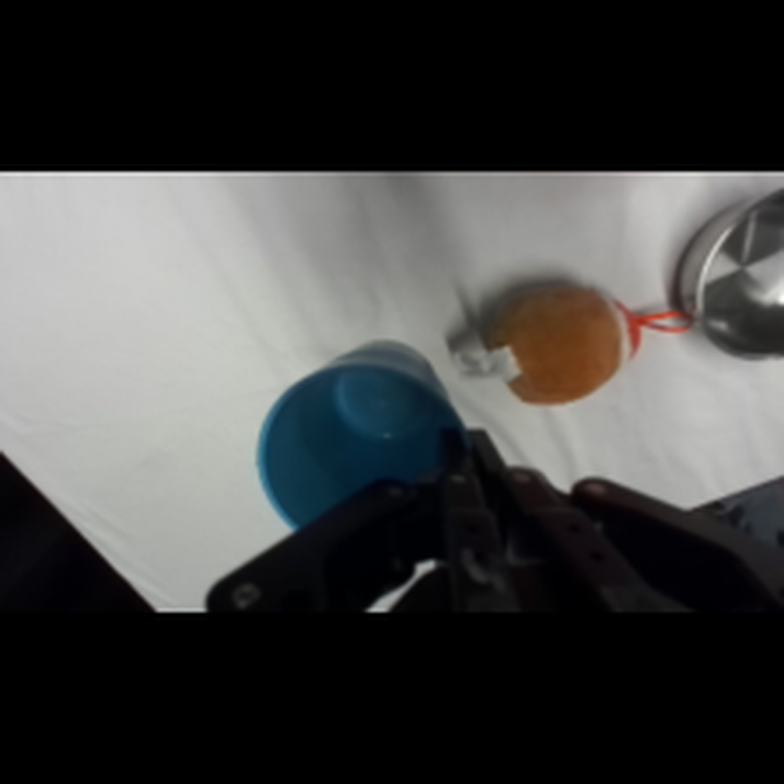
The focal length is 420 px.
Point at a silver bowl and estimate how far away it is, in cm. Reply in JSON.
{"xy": [743, 278], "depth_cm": 34.6}
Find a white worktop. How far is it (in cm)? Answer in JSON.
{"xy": [159, 299], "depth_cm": 39.2}
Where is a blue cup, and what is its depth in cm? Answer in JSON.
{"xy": [355, 439], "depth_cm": 21.0}
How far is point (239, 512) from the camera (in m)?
0.492
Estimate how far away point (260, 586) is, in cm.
8.2
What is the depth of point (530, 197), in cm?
35.0
